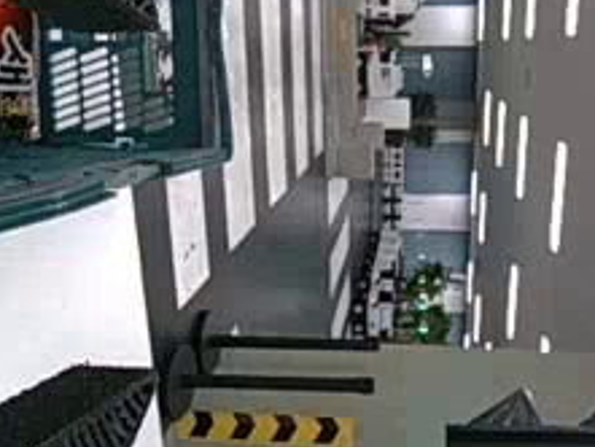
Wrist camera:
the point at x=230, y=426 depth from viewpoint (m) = 2.7
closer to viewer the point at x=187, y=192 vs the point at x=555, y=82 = point at x=187, y=192
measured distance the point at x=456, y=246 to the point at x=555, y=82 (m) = 5.3
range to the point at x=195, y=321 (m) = 3.0
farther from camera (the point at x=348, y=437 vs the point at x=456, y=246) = point at x=456, y=246
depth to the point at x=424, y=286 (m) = 10.6
